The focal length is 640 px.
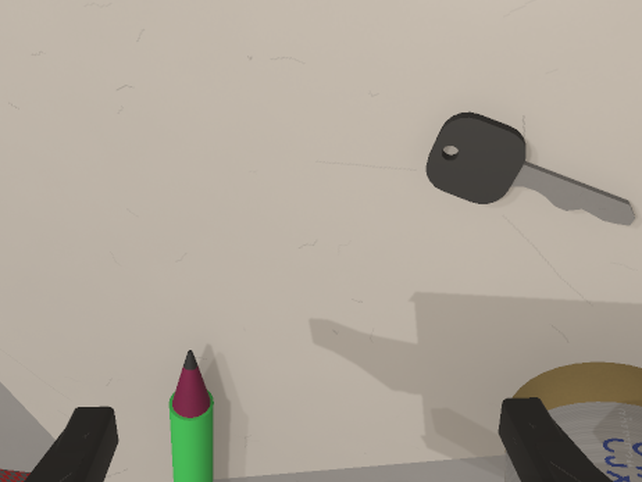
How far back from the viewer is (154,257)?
0.20 metres

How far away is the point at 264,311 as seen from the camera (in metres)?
0.20

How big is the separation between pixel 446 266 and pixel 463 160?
35 millimetres

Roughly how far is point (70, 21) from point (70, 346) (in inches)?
5.08

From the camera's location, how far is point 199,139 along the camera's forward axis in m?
0.17

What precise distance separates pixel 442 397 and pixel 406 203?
74mm

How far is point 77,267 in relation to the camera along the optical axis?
0.21m

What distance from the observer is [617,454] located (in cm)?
15.8

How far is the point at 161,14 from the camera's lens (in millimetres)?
155

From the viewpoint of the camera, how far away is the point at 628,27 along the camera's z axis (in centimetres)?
13.2

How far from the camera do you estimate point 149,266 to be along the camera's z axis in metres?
0.20

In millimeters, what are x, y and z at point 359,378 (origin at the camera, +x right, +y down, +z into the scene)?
(13, 46, 212)

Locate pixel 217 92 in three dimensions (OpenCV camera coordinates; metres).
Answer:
(-0.027, -0.038, 0.163)

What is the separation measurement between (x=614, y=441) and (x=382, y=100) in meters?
0.10

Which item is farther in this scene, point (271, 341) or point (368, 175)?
point (271, 341)
